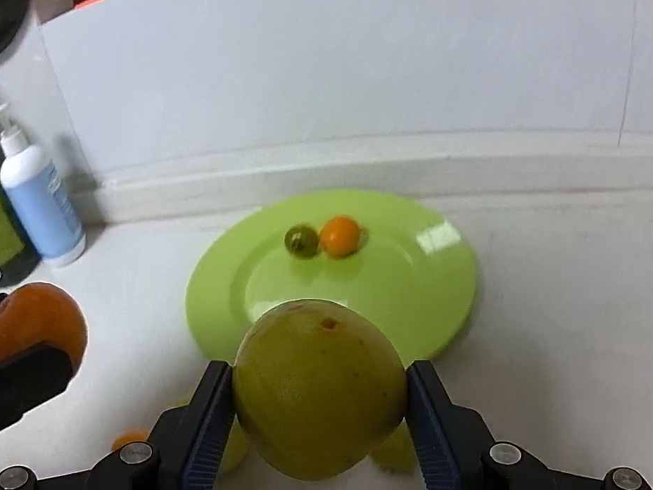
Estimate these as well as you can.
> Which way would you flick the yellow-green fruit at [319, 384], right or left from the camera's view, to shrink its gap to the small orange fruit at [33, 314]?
left
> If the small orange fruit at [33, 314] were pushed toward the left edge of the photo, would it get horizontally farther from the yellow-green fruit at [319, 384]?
yes
